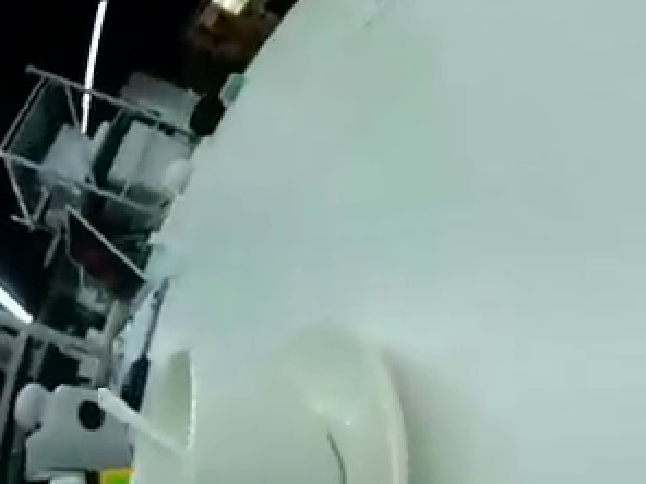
As for the spot at (171, 325) and the spot at (352, 400), the farther away is the spot at (171, 325).
Of the spot at (627, 107) and the spot at (625, 432), the more distant from the viewpoint is the spot at (627, 107).
The depth at the spot at (555, 474) is 3.8 inches.
The spot at (171, 325) and the spot at (470, 363) are 23.8 inches apart.
Measured from the camera, the spot at (177, 251) is 36.4 inches away.
Looking through the camera, the spot at (470, 363) is about 5.5 inches away.
